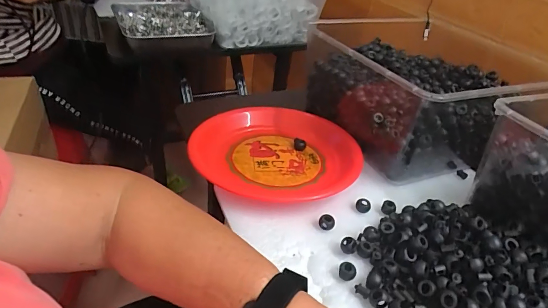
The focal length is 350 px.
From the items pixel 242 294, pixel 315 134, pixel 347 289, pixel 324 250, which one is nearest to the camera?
pixel 242 294

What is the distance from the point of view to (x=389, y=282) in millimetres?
341

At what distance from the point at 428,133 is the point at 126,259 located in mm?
368

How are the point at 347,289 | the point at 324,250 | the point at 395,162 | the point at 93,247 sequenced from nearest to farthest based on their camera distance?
the point at 93,247 < the point at 347,289 < the point at 324,250 < the point at 395,162

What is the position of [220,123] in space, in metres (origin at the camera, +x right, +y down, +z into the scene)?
(-0.079, -0.045, 0.522)

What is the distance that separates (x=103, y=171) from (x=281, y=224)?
0.193 m

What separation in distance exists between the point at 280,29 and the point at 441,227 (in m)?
0.627

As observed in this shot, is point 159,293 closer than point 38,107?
Yes

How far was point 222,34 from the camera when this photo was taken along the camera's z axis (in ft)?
2.576

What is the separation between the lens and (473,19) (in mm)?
809

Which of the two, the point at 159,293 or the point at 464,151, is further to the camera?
the point at 464,151

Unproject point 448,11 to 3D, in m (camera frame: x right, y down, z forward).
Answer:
(0.480, -0.392, 0.975)

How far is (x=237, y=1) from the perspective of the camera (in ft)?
2.705

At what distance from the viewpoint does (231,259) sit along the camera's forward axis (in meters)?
0.278

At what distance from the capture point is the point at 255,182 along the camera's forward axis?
0.447 m

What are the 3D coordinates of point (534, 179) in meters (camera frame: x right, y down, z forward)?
(0.266, 0.026, 0.362)

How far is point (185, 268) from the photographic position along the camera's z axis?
27.4 cm

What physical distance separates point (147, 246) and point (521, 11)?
0.859m

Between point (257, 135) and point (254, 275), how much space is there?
299mm

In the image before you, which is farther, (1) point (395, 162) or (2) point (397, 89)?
(2) point (397, 89)

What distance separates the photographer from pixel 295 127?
55.1 cm

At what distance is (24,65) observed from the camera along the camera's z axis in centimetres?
87.6

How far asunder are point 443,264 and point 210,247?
223 mm
